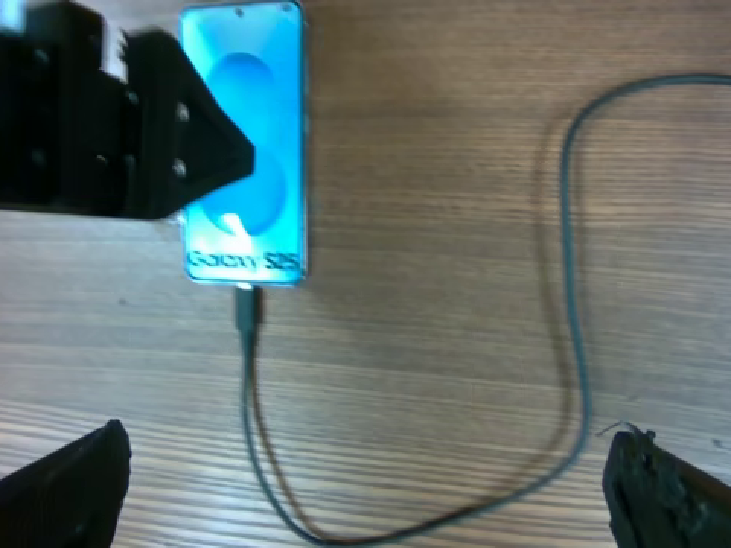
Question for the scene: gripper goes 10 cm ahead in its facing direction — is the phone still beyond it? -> Yes.
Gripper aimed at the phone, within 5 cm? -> No.
